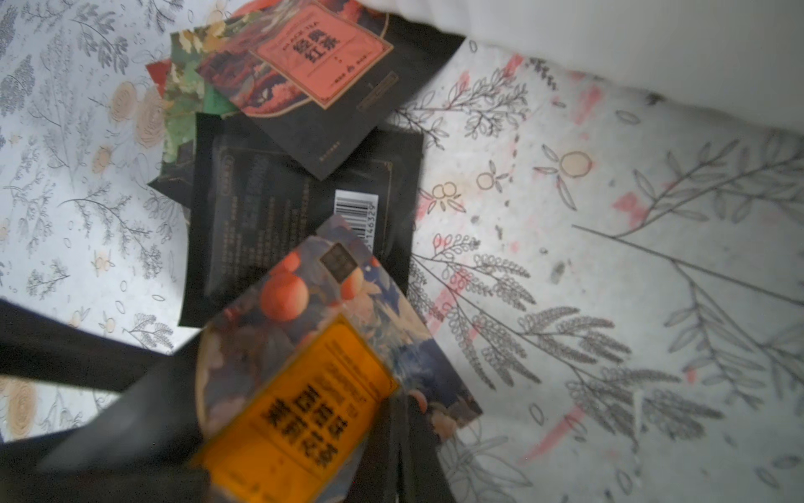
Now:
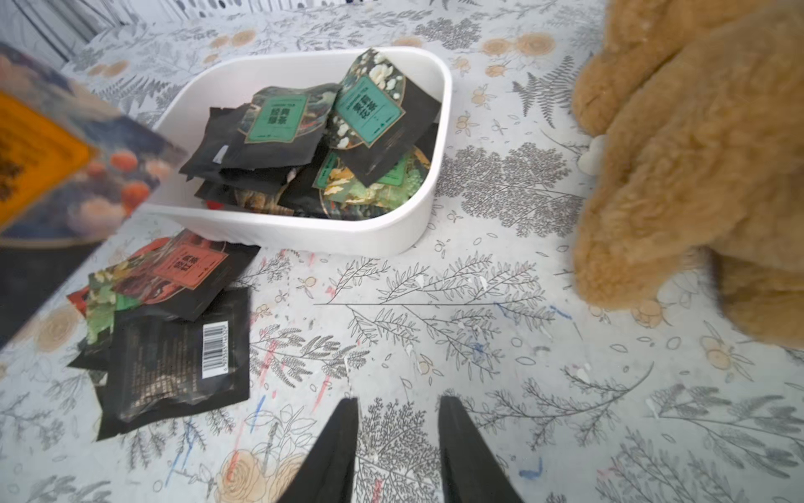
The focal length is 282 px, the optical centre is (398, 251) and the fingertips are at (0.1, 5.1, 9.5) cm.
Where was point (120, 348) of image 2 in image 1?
[206, 188]
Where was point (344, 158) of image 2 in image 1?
out of view
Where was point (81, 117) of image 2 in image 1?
out of view
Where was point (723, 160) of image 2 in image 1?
out of view
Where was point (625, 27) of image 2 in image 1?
out of view
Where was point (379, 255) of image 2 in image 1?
out of view
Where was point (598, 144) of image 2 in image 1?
out of view
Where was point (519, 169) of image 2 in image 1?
out of view
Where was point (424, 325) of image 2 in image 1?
out of view
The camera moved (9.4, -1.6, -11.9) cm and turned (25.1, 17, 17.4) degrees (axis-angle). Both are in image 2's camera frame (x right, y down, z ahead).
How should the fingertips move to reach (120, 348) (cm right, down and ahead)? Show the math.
In image 1: (206, 188)
Lens distortion: small
With the camera's turn undone = (206, 188) rotated by (-25.1, -17, -17.4) degrees = (37, 415)
Parallax in x = 37 − 120 = -83 px
Pixels from centre = 37 − 398 = -361 px
Depth = (focal length × move right − pixels from centre × move ahead) / parallax = (282 × 9.4 − (-361) × (-11.9)) / (-83) = (2650.8 − 4295.9) / (-83) = -1645.1 / (-83) = 19.8 cm
Right of the camera ≈ -19.5 cm
Down from the camera ≈ 6.4 cm
Offset = (right, down, depth) − fingertips = (-19.5, 6.4, 19.8) − (0.1, 5.1, 9.5) = (-19.6, 1.3, 10.3) cm
If I closed now, would that point be between the fingertips? no
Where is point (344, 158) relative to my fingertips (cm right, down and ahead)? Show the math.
In image 1: out of view, so can't triangulate
Estimated depth ≈ 21.6 cm
Right of the camera ≈ -4.1 cm
Down from the camera ≈ -6.7 cm
Offset = (right, down, depth) − fingertips = (-4.1, -6.7, 21.6) − (0.1, 5.1, 9.5) = (-4.2, -11.8, 12.1) cm
If I closed now, would that point be between the fingertips? no
